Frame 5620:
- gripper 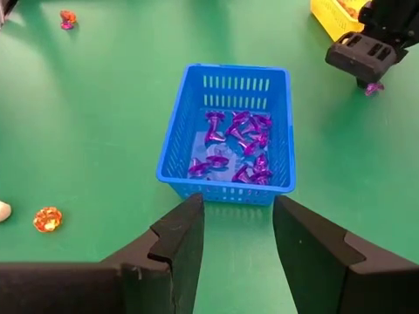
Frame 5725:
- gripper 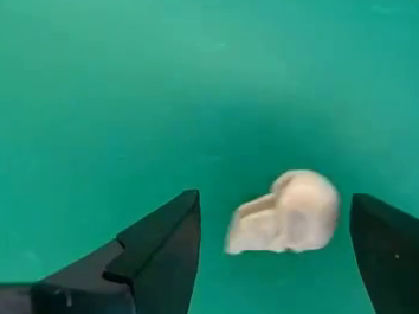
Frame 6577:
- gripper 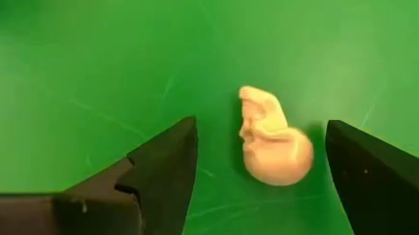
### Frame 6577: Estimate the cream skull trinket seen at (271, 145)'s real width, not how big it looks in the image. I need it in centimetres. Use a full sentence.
Width-wise, the cream skull trinket seen at (271, 145) comes in at 2.2 cm.

